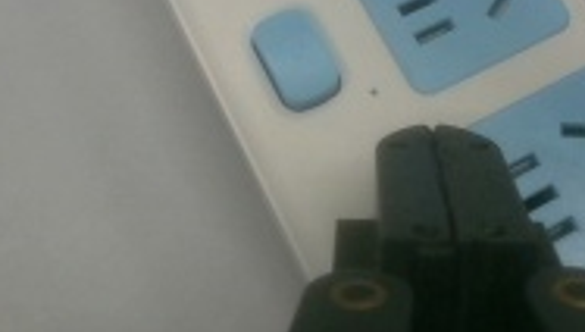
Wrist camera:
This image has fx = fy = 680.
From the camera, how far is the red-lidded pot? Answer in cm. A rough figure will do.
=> Not in frame.
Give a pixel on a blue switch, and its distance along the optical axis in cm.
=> (x=292, y=57), 12 cm
